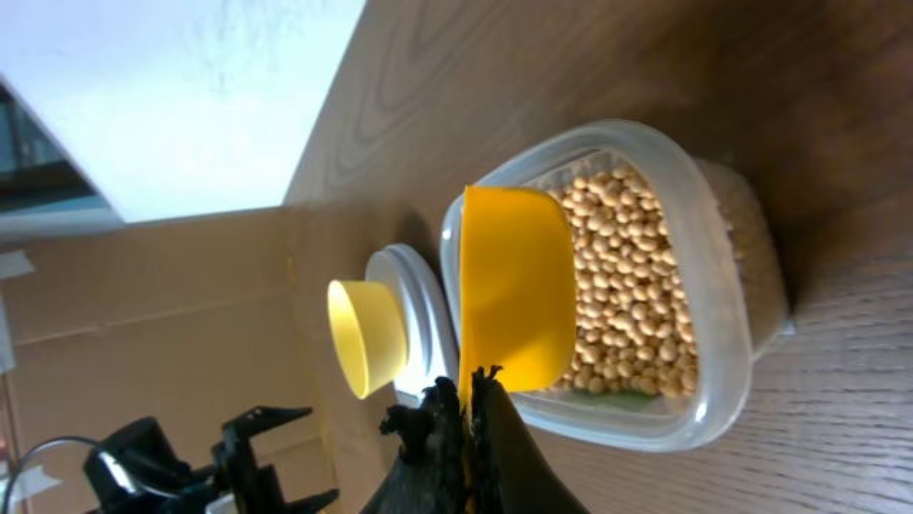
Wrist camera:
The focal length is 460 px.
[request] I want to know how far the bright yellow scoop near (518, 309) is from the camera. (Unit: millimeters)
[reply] Maybe 118 mm.
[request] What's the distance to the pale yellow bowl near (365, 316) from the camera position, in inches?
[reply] It's about 16.6 in away.
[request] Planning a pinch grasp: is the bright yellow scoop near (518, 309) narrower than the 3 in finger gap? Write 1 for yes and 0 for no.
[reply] 1
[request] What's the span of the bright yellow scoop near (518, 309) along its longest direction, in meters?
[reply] Probably 0.056 m.
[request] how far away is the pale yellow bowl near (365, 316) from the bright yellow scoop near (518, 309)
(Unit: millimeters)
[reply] 320 mm or so.
